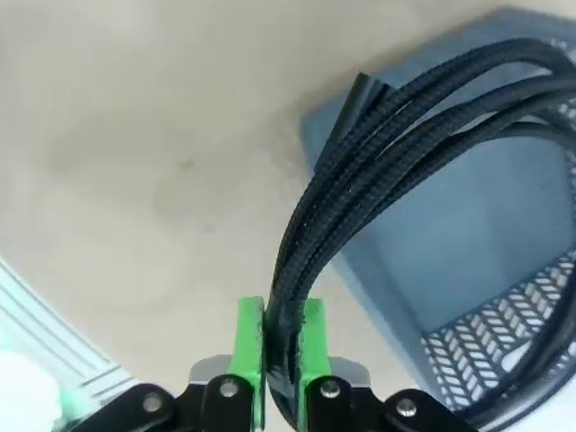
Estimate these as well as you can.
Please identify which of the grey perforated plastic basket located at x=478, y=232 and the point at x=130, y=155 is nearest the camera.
That would be the point at x=130, y=155.

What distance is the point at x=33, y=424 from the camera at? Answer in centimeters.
I'd estimate 60.7 centimeters.

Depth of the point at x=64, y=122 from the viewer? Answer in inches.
The point at x=64, y=122 sits about 12.3 inches away.

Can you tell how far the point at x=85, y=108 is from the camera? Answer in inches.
12.2 inches.

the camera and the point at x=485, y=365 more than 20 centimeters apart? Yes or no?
Yes

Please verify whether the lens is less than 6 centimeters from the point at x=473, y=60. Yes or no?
No

